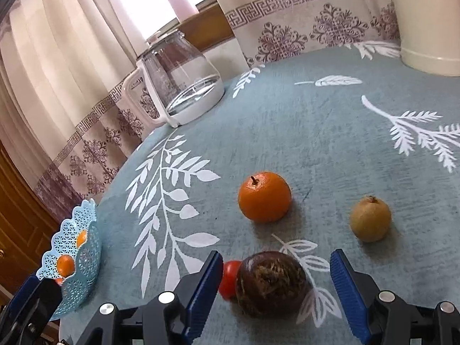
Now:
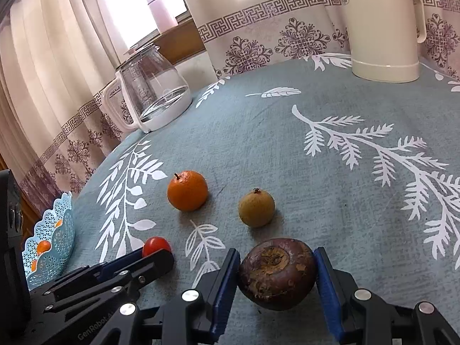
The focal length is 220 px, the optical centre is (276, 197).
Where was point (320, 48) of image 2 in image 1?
[358, 36]
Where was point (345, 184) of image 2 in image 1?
[449, 188]
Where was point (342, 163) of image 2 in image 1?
[440, 164]
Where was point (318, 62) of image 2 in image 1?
[363, 50]
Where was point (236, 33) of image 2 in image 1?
[267, 19]
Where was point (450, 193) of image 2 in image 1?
out of view
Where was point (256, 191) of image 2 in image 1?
[373, 200]
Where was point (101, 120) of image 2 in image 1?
[118, 117]
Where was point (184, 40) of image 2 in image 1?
[207, 28]
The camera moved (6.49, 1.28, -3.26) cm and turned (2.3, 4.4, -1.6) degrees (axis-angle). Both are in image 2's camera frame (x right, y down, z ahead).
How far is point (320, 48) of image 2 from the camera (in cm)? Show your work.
In image 1: (358, 36)
Lens distortion: too large to triangulate
Depth: about 45.9 cm
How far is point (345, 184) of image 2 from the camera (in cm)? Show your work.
In image 1: (449, 188)
Lens distortion: too large to triangulate
Depth: about 16.8 cm
